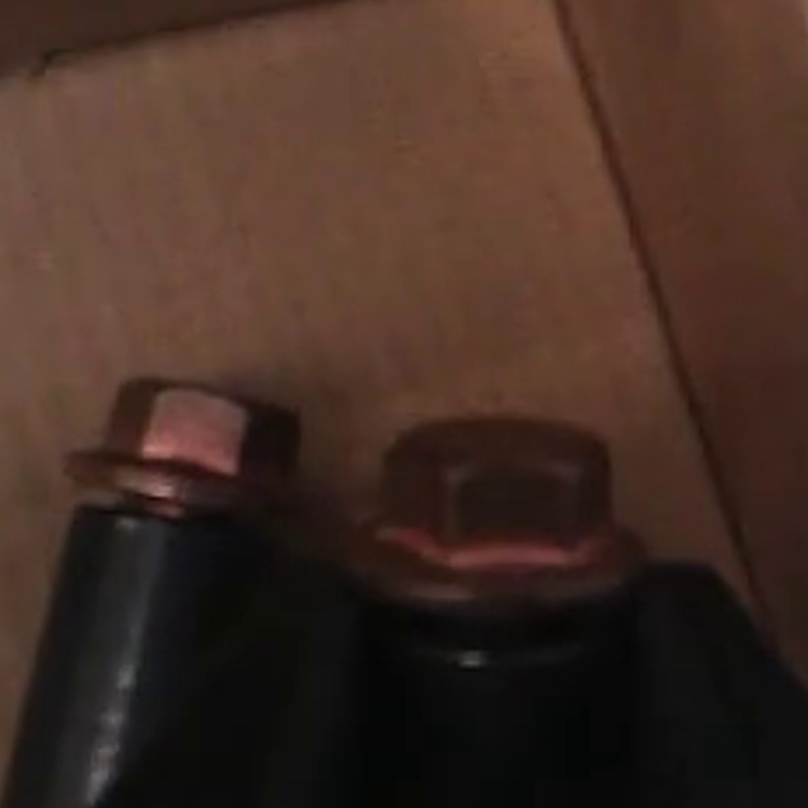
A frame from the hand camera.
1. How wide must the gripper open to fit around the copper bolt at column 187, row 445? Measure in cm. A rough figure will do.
1 centimetre
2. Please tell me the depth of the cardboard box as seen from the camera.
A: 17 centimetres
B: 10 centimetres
A
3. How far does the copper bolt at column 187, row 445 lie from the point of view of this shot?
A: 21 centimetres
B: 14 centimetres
B
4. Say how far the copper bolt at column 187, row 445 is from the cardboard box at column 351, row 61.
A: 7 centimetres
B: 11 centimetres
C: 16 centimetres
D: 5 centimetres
D
